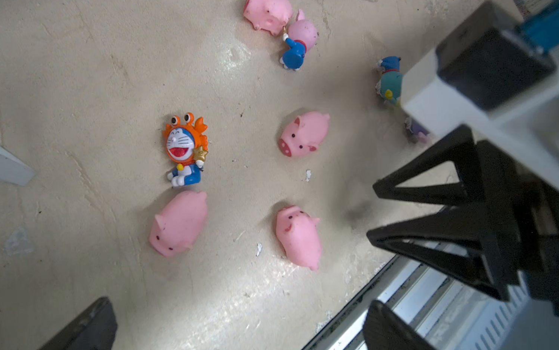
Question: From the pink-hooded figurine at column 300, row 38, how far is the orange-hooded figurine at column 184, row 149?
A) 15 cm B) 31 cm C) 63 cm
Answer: A

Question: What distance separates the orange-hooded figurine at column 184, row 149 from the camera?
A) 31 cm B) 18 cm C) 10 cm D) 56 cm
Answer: B

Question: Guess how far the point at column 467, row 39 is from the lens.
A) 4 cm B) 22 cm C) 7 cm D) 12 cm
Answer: D

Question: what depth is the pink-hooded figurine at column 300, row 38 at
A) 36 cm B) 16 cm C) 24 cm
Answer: C

